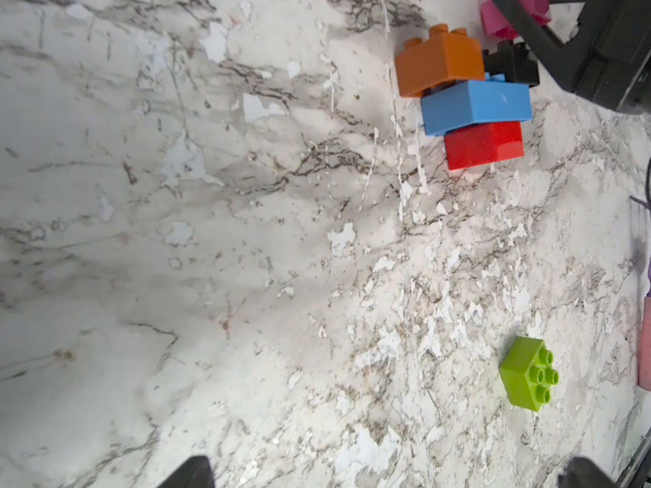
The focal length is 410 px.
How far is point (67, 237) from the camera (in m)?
0.115
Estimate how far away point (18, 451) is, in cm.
10.7
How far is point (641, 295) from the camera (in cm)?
50.5
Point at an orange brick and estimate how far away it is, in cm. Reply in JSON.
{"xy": [438, 61], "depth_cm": 19.0}
